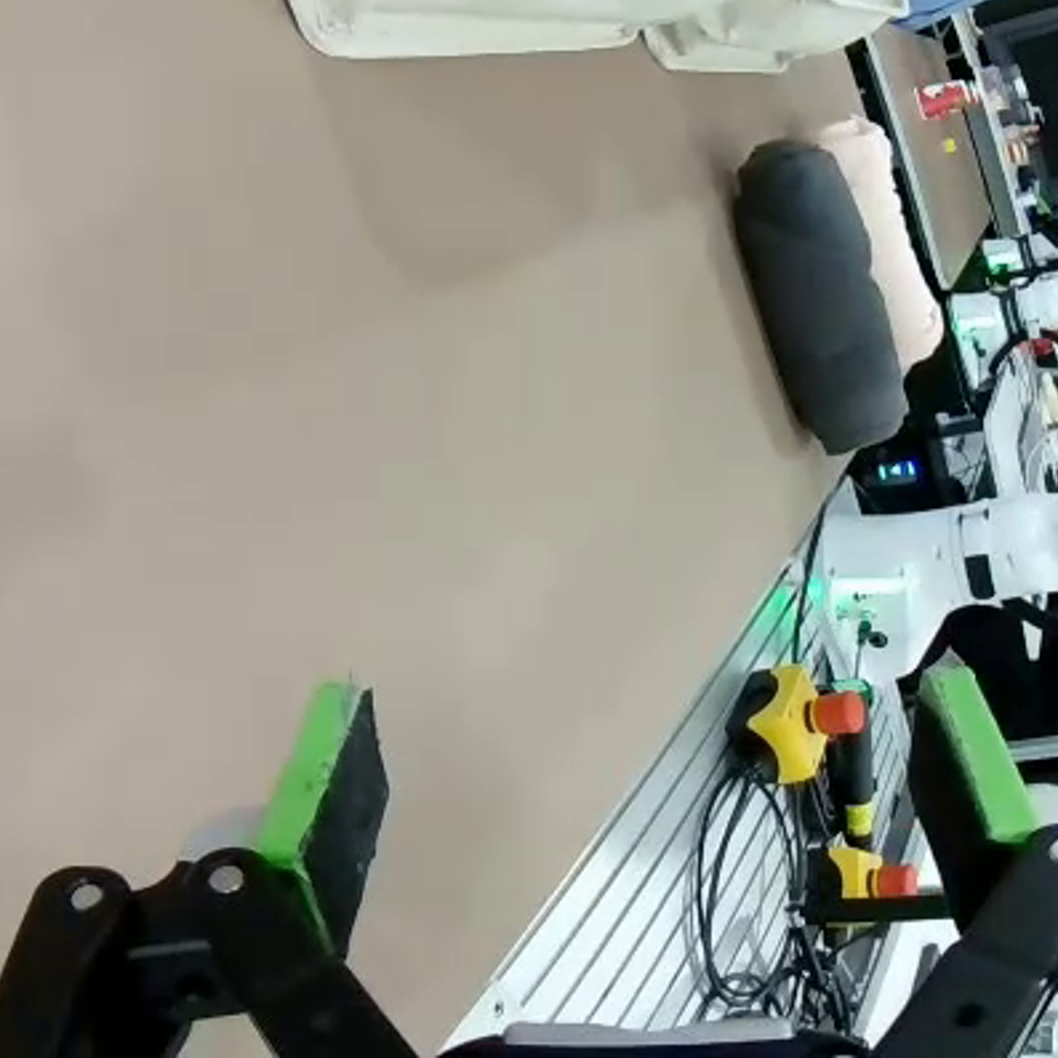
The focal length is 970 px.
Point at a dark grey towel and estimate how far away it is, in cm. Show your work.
Position in the image: (798, 217)
Opposite edges: (774, 142), (861, 446)
Apparent size = sqrt((861 - 774)^2 + (446 - 142)^2) = 316 px
Real size: about 21.0 cm
Depth = focal length * real size / apparent size = 970 * 21.0 / 316 = 64.5 cm
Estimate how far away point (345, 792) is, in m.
0.115
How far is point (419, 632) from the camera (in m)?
0.312
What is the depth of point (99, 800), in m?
0.200
